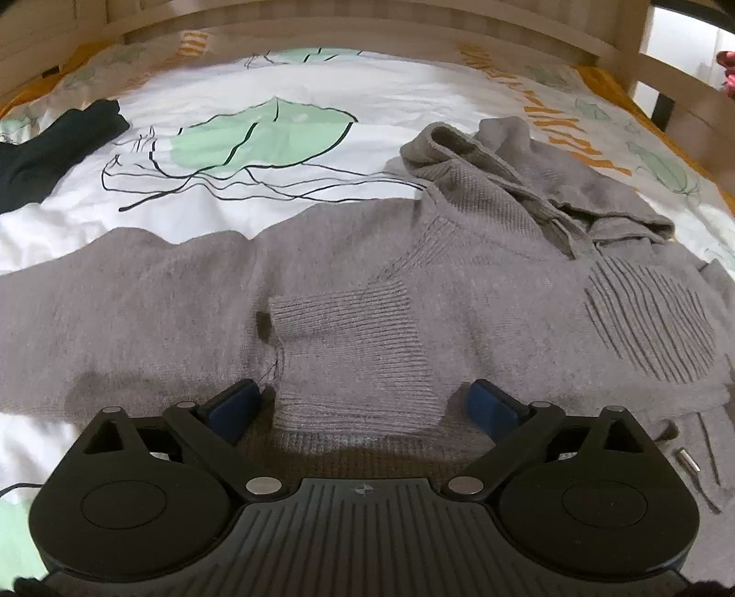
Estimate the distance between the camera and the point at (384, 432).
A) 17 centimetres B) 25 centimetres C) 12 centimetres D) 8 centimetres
C) 12 centimetres

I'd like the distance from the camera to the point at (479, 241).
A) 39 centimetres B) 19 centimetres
B) 19 centimetres

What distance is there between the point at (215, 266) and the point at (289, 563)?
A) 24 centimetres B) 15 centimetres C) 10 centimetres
B) 15 centimetres

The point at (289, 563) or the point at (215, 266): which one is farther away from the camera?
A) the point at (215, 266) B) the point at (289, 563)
A) the point at (215, 266)

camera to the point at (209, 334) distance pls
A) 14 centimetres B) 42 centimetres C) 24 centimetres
A) 14 centimetres

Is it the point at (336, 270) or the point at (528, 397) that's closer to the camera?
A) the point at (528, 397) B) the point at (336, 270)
A) the point at (528, 397)

